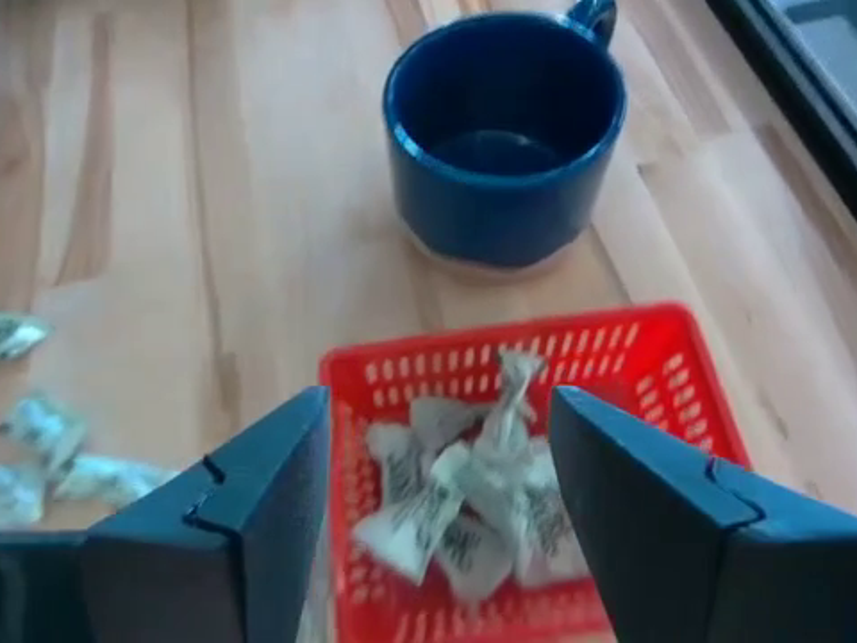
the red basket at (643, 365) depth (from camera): 25.9 cm
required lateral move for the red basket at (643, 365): right
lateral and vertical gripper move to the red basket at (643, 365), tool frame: right by 9.9 cm, then down by 5.5 cm
